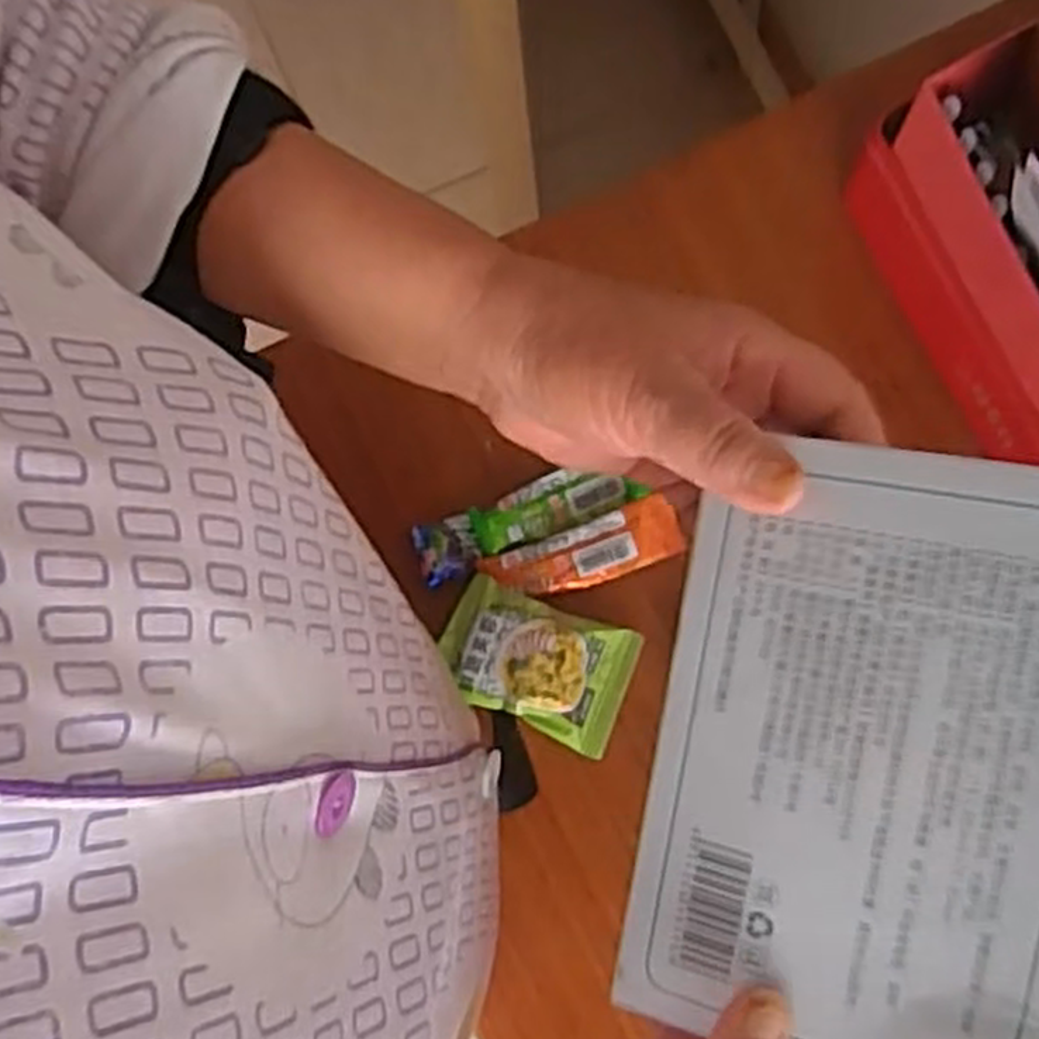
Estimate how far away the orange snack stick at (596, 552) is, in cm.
55.3
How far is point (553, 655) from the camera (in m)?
0.526
